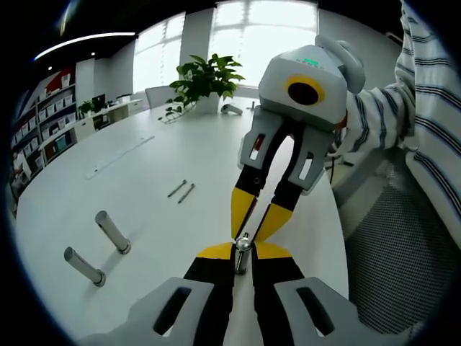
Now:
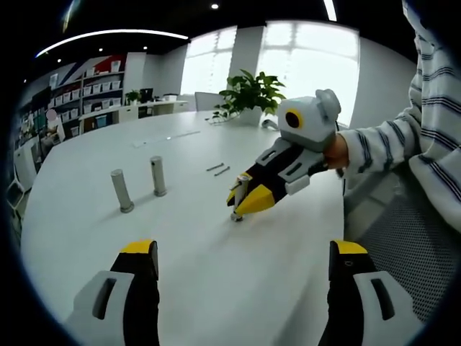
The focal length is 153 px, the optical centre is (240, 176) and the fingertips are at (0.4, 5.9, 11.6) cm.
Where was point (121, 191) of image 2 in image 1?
[83, 269]
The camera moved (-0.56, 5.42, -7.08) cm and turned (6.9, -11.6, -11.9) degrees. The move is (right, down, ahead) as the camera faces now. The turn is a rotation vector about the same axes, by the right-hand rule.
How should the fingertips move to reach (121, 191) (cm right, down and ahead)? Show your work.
In image 1: (83, 269)
Lens distortion: too large to triangulate
Depth ≈ 16.8 cm
Right of the camera ≈ -17.1 cm
Down from the camera ≈ 2.2 cm
From the fingertips = (right, down, depth) - fingertips = (-17.1, 2.2, 16.8) - (0.4, 5.9, 11.6) = (-17.5, -3.7, 5.2) cm
Between the fingers? no
